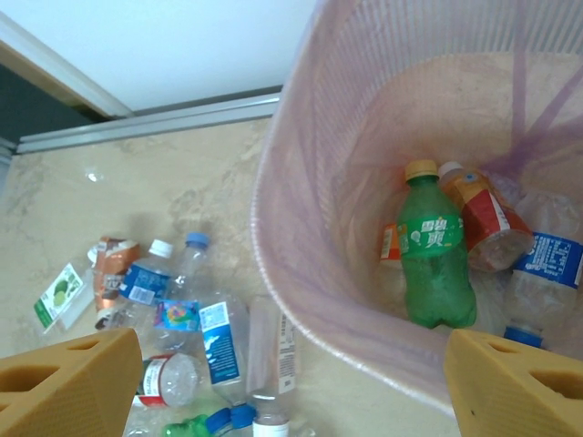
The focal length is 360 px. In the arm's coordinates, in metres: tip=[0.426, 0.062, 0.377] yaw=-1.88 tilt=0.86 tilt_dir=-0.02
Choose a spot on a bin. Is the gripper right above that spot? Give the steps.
Bin: at (470, 82)
Spot straight below the gripper: (340, 346)
Gap right in the image ≈ 0.096 m
Gap up in the image ≈ 0.209 m
Image right, in the arm's axes = (cos(yaw), sin(yaw)) = (cos(-1.88), sin(-1.88)) = (-0.304, -0.953)
Image up, in the arm's axes = (-sin(yaw), cos(yaw)) = (0.953, -0.304)
Move = gap right × image right + gap up × image up = 0.096 × (-0.304, -0.953) + 0.209 × (0.953, -0.304) = (0.170, -0.155) m
Target = tip + move = (0.426, 0.062) + (0.170, -0.155) = (0.596, -0.093) m
Length of the move = √(0.170² + (-0.155)²) = 0.230 m
Lined up (within 0.02 m)? 0.230 ≥ 0.02, so no
